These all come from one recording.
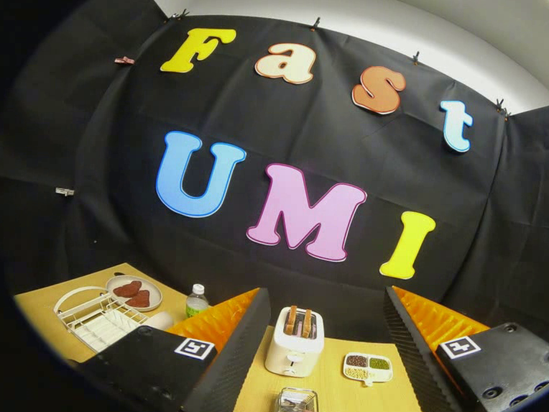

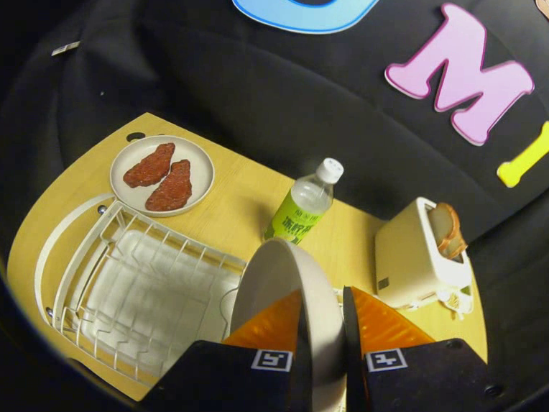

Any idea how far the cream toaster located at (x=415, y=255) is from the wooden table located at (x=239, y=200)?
33.6 centimetres
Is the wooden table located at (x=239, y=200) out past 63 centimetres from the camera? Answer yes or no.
no
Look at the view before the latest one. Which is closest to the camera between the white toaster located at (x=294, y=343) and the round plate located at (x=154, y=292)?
the white toaster
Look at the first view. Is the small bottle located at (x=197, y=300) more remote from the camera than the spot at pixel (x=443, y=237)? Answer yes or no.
no
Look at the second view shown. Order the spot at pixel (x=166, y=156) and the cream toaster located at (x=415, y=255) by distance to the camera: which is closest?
the cream toaster located at (x=415, y=255)
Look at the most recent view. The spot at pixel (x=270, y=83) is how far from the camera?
43.4 centimetres
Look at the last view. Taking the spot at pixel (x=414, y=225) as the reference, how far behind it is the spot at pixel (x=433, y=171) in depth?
14.4 centimetres
